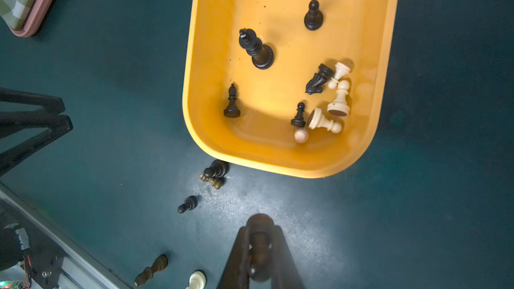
I need to point straight at the black pawn seen at (x=314, y=18). How much left/right, how much up/down? In metres, please. Format: JSON Use signs: + is right and down.
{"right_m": 0.060, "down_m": -0.097}

fingertips—the shallow yellow plastic storage box seen at (x=236, y=3) distance? In metres, please. Format: JSON
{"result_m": 0.234}

How much distance separates the camera from the black pawn seen at (x=314, y=18)? In metres, please. Format: JSON
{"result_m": 0.195}

